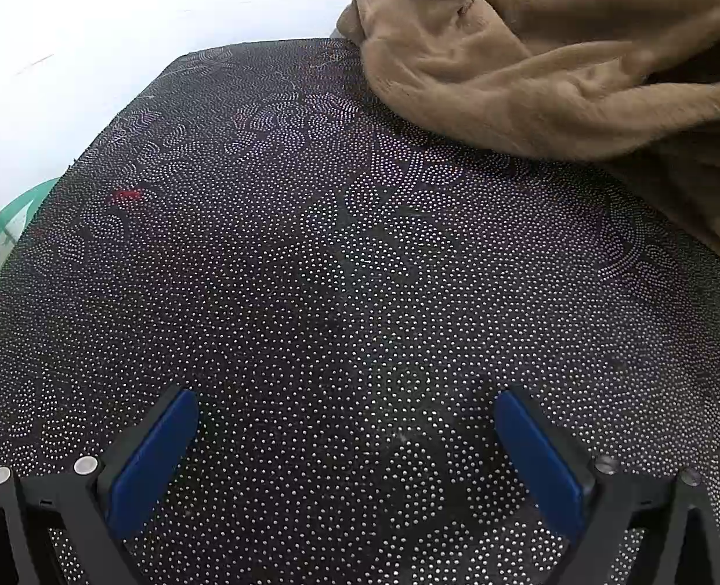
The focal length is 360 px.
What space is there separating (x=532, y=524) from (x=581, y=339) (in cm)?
8.0

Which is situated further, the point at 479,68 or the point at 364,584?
the point at 479,68

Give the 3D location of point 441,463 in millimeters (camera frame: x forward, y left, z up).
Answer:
(104, -26, -55)

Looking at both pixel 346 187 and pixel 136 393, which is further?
pixel 346 187

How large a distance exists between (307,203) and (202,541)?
15.2 cm

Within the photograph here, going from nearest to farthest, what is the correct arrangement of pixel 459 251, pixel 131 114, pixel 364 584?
1. pixel 364 584
2. pixel 459 251
3. pixel 131 114

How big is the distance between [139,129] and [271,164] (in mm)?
139

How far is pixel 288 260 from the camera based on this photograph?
15.1cm

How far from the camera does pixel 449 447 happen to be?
107 millimetres

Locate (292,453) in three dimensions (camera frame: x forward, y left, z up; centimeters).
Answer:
(10.5, 2.1, -5.1)

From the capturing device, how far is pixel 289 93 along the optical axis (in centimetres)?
24.6

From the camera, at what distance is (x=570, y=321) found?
0.138m

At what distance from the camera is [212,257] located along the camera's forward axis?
151 mm

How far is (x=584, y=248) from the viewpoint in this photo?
6.46 inches

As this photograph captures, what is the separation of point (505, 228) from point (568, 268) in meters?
0.038

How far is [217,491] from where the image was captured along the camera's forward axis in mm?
95

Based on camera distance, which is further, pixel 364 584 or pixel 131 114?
pixel 131 114

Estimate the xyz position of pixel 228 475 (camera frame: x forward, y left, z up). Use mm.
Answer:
(98, 41, -59)

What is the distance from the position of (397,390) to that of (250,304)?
0.066 m

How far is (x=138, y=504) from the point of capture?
2.40 inches

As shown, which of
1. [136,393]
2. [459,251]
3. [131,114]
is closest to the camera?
[136,393]

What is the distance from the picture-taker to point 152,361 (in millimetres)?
121

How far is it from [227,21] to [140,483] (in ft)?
1.495
